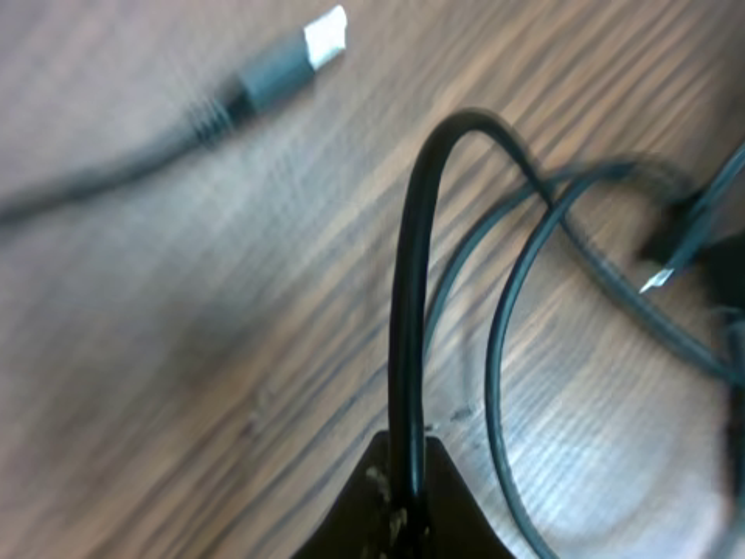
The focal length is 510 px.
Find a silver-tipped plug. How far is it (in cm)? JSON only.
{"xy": [325, 31], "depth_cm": 14.5}
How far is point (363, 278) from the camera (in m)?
0.146
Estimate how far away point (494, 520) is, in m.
0.155
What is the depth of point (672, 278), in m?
0.171
